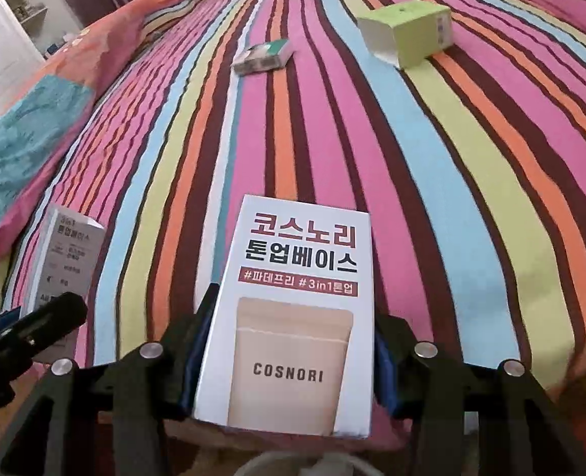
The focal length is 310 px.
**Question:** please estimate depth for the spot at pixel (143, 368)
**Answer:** 0.068 meters

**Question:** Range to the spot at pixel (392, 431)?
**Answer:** 0.148 meters

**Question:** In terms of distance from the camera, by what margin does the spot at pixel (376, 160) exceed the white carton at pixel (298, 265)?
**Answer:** 0.113 meters

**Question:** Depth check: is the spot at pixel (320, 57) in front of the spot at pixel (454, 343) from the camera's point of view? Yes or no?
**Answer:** no

